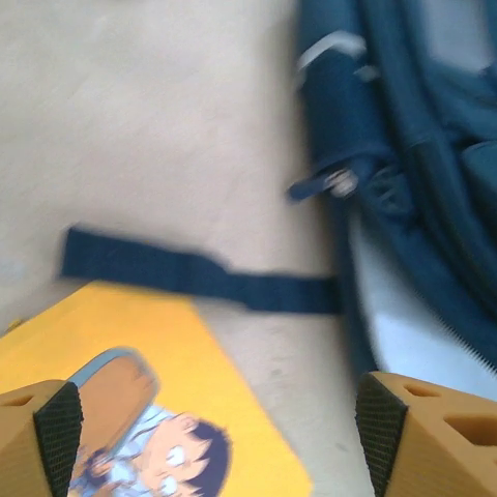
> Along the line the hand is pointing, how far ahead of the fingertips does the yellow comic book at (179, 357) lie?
3.1 inches
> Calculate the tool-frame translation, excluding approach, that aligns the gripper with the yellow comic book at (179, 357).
left by 0.6 inches, then down by 2.3 inches
